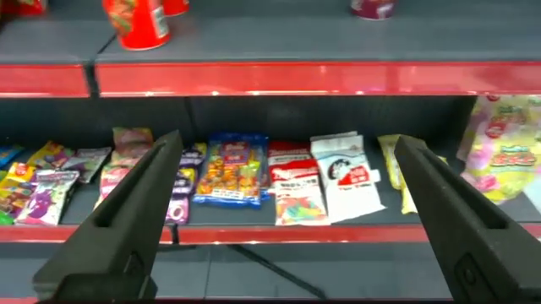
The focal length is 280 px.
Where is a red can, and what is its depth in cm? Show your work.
Location: (136, 15)
Endpoints: (113, 25), (167, 25)
Size in the image = 167 - 113 = 54 px
True size ~ 6.4 cm
Depth = focal length * true size / size in the image = 280 * 6.4 / 54 = 33.2 cm
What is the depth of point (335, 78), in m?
0.337
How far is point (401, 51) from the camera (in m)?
0.345
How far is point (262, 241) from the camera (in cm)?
64.6
